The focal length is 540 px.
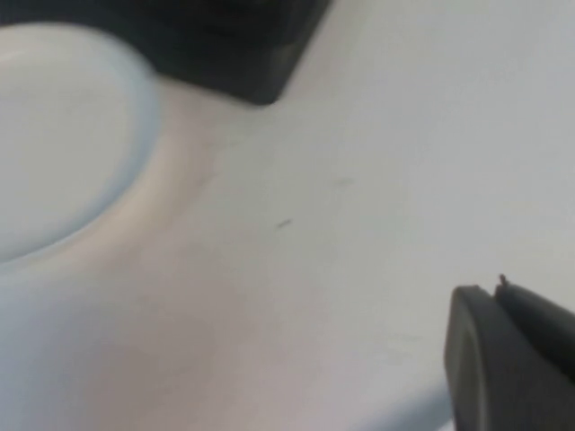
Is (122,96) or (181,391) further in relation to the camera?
(122,96)

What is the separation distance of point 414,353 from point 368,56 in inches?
9.95

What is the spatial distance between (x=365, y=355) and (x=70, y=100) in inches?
10.73

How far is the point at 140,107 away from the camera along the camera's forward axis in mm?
390

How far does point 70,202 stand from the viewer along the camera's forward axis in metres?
0.34

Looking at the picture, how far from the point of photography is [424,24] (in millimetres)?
466

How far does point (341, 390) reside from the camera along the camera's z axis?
27.4 cm

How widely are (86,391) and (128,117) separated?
0.20m

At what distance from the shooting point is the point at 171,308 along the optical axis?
0.974 feet

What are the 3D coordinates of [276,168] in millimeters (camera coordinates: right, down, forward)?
(-3, -36, 364)

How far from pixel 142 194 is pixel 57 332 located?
0.329ft

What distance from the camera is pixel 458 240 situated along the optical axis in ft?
1.10

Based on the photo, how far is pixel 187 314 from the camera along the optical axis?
0.968ft

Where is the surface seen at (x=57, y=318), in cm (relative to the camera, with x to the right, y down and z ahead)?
(-11.8, 5.1, 29.0)

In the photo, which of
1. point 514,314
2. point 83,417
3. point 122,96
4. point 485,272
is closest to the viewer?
point 514,314

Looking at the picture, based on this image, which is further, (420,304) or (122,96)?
(122,96)

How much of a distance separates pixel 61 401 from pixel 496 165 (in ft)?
1.00

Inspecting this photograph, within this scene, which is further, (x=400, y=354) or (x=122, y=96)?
(x=122, y=96)

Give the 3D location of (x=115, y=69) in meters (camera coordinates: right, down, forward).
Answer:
(-0.116, -0.108, 0.387)

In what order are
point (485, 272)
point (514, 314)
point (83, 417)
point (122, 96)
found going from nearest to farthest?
point (514, 314)
point (83, 417)
point (485, 272)
point (122, 96)

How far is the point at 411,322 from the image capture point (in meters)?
0.30

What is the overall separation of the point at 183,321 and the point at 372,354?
0.10 m

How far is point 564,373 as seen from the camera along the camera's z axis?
0.08m
